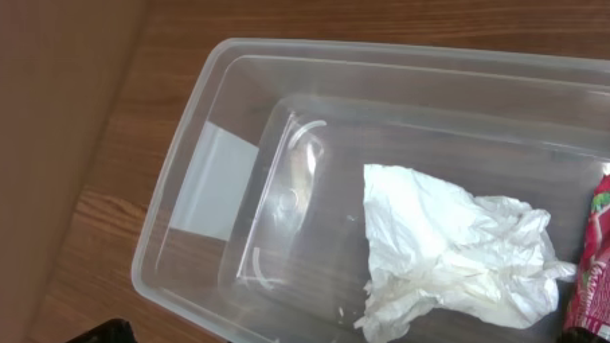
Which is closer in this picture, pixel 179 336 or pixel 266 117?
pixel 266 117

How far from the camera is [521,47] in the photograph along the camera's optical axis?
1.043 ft

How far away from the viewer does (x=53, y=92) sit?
1.632ft

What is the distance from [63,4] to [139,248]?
33.0 cm

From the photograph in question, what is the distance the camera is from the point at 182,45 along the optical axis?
20.40 inches

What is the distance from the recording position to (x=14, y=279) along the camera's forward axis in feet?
1.616

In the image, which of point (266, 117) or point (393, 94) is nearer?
point (393, 94)

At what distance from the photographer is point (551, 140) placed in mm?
278

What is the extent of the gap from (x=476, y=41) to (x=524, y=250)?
0.583 feet

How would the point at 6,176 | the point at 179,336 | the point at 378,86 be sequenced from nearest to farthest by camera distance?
the point at 378,86 → the point at 179,336 → the point at 6,176

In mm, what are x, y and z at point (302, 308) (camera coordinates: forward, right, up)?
(342, -1, -108)

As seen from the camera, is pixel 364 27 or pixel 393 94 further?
pixel 364 27

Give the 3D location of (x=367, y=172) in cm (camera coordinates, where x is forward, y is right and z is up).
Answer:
(29.6, 4.3, -0.1)

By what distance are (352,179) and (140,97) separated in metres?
0.302

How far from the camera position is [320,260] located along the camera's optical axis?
34.7cm

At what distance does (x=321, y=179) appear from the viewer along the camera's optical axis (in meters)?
0.366

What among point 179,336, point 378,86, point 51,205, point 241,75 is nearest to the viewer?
point 378,86

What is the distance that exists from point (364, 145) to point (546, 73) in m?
0.166

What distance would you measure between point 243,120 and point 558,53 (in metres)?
0.243

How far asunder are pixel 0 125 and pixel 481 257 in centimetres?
46.8

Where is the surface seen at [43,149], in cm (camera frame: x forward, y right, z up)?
(49.8, -27.9, 2.2)

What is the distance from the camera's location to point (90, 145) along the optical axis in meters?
0.537

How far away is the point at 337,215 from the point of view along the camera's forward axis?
1.147 ft
